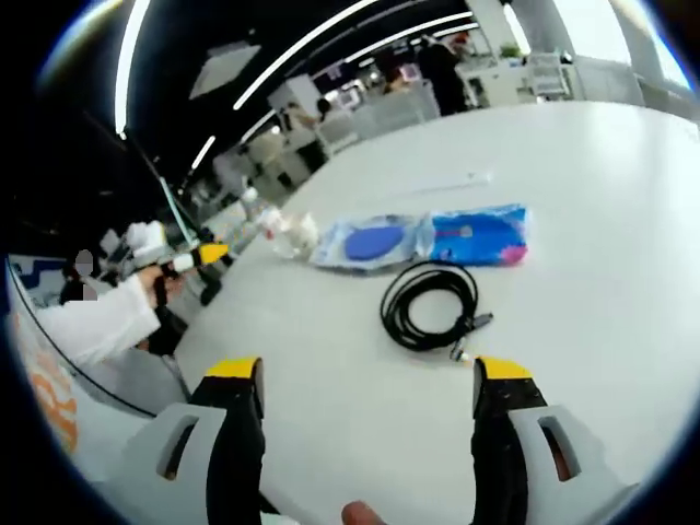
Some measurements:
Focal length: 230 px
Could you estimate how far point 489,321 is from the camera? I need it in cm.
19.8
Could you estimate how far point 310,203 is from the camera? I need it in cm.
71.2
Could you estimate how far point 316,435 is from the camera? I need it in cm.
18.9
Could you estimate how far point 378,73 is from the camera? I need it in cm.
257.5
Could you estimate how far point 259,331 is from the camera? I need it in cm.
36.5
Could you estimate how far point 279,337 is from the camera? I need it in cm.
33.2
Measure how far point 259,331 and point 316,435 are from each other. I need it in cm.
22.8
